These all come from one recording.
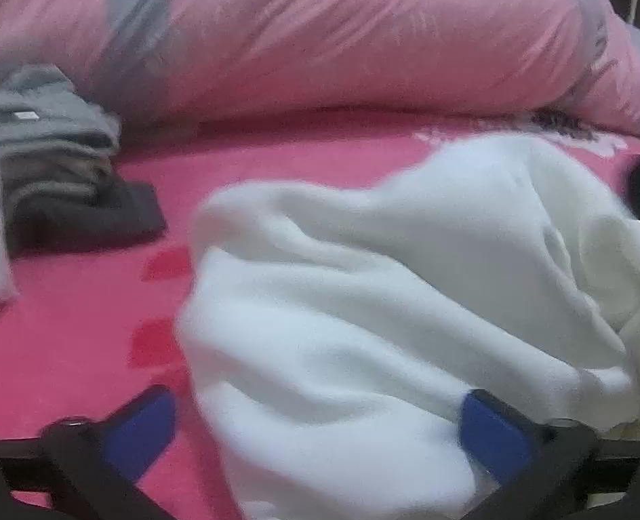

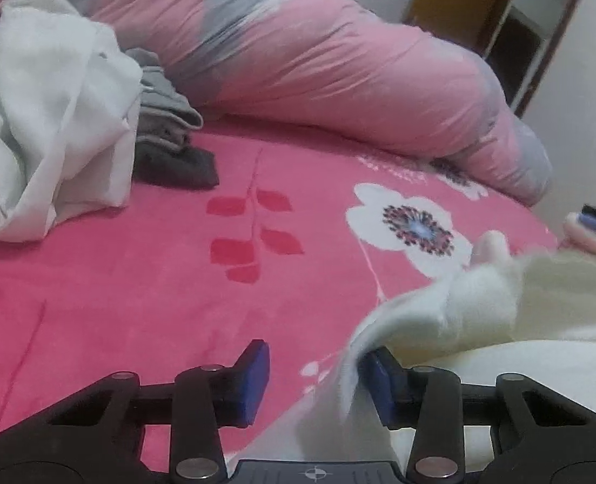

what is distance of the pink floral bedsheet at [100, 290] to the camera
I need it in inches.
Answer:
That's 10.4 inches.
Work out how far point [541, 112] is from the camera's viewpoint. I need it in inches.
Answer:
71.1 inches, roughly.
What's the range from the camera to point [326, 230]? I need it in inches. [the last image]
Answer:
I'd say 18.4 inches.
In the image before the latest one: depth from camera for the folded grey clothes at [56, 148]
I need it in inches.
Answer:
Around 12.3 inches.
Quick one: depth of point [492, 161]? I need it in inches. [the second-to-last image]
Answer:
Estimated at 6.4 inches.
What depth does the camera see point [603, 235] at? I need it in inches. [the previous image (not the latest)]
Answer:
Point [603, 235] sits about 5.4 inches away.
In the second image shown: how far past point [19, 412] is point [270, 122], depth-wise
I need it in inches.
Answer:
Looks like 20.6 inches.
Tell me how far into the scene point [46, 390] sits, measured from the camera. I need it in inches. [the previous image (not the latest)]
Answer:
It's about 8.3 inches away.
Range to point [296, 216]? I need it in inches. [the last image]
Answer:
Looks like 18.5 inches.
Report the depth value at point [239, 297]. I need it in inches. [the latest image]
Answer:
12.5 inches from the camera.
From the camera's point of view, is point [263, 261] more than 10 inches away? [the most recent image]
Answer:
Yes
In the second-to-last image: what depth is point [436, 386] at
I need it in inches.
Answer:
The camera is 5.4 inches from point [436, 386].
